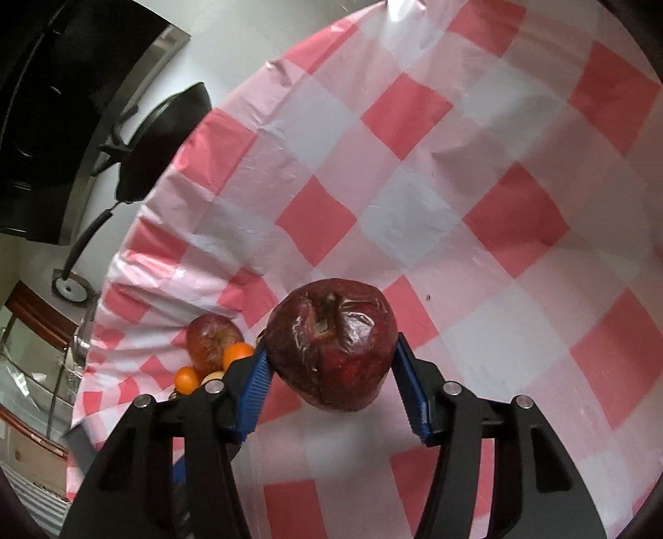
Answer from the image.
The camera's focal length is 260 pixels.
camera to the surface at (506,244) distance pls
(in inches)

5.3 in

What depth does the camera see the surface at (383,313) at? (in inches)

3.6 in

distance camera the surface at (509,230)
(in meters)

0.131 m

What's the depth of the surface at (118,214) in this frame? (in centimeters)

67.5 cm

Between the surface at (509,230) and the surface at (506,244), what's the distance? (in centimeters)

0.9 cm

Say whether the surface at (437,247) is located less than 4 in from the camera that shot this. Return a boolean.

false

